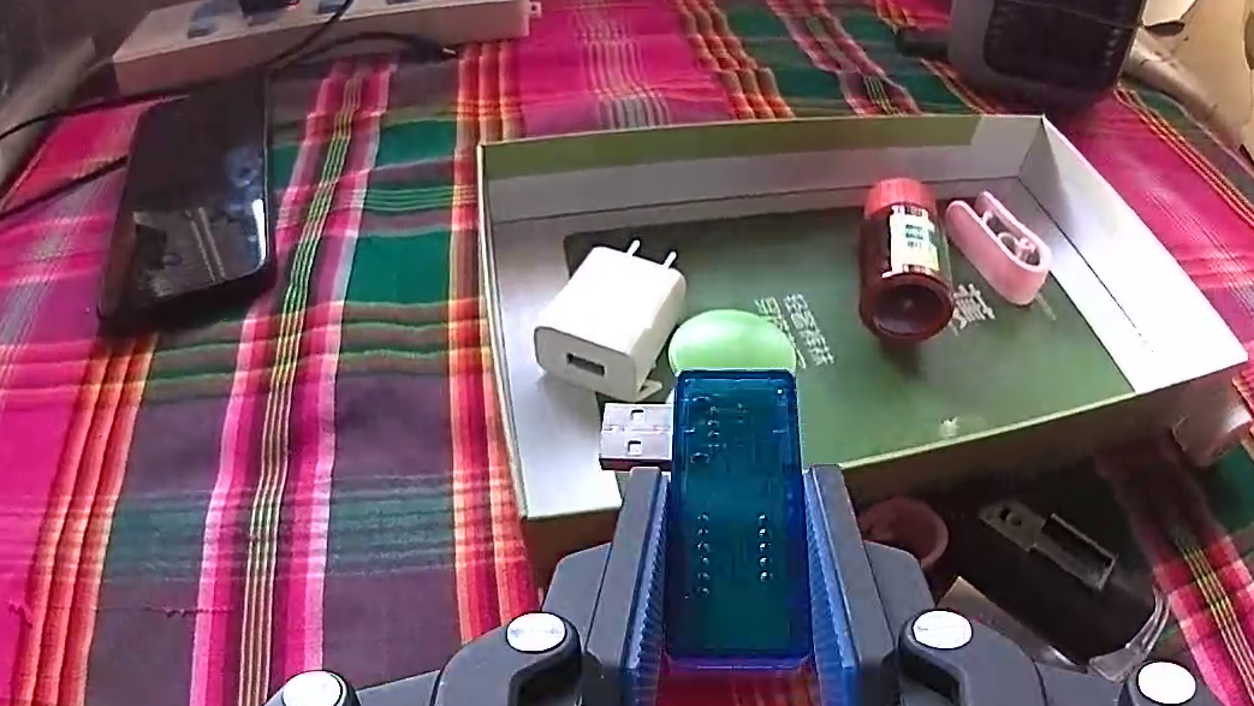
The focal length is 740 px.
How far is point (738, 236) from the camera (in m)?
0.275
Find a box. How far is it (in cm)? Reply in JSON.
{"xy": [1119, 346], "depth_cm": 26.0}
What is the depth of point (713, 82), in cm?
36.1
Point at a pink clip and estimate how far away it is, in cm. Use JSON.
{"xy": [992, 238], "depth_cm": 26.7}
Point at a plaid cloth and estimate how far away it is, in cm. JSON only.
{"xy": [338, 413], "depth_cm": 19.7}
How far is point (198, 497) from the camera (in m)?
0.169
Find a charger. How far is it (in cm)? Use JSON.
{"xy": [605, 325], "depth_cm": 20.6}
